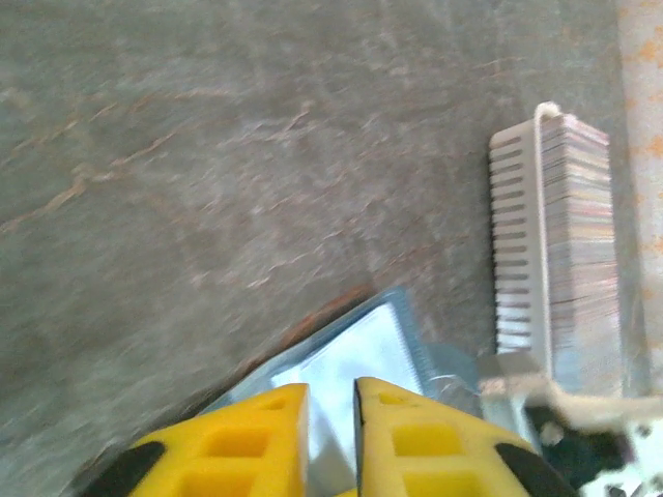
L/R offset to the card holder near column 549, row 237 from the tips? (Unit: centimetres)
14.3 cm right
Along the tool's pointing axis, how far past the tip is the card holder near column 549, row 237? (Unit: centimetres)
17.6 cm
